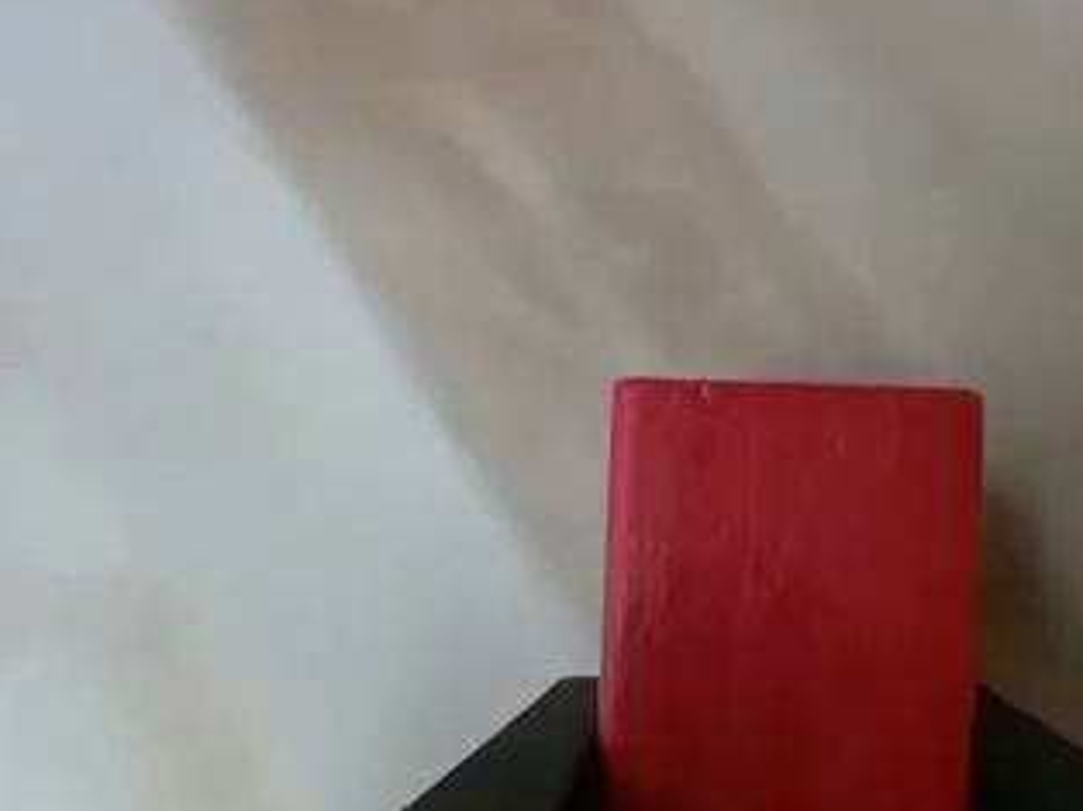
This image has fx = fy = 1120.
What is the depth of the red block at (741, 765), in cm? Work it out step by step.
Physical size ~ 2.7 cm
Edge pixels: (602, 759), (970, 777)
Size in the image = sqrt((970 - 602)**2 + (777 - 759)**2) = 368 px
Depth = focal length * physical size / size in the image = 1120 * 2.7 / 368 = 8.2 cm
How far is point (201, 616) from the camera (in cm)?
13.5
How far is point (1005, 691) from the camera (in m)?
0.11
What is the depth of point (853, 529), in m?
0.08
